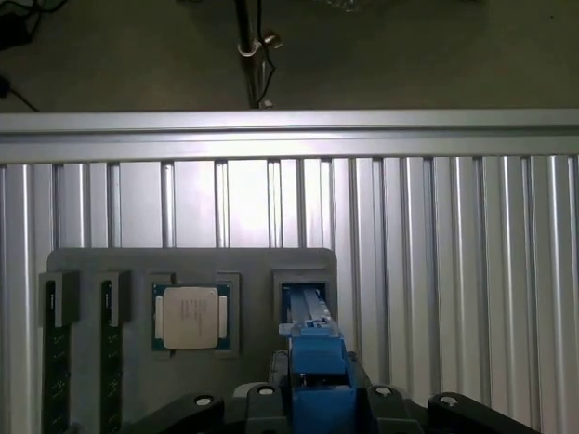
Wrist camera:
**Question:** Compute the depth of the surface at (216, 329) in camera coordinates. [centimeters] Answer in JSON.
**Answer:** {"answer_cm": 24.8}

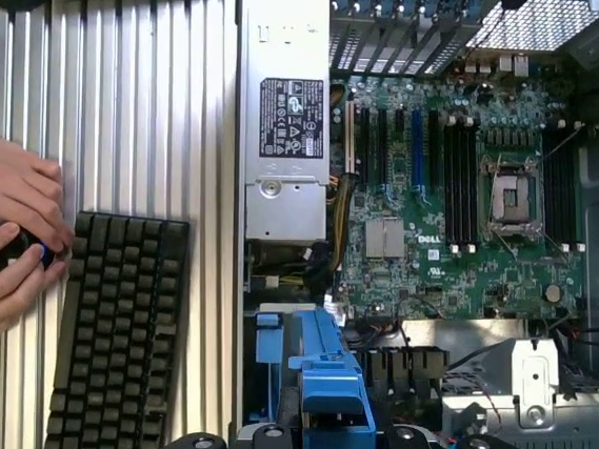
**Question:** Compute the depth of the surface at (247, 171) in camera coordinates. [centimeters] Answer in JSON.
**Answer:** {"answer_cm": 32.5}

